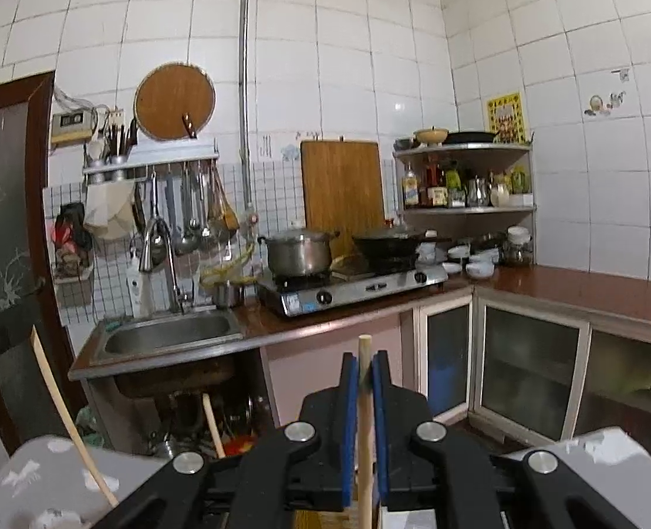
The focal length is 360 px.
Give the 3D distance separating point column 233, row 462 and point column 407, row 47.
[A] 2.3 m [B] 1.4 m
[A] 2.3 m
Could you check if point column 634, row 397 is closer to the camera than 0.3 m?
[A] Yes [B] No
[B] No
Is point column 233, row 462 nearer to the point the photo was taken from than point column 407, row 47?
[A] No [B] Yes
[B] Yes
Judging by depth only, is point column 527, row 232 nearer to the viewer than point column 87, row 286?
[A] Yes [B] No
[B] No
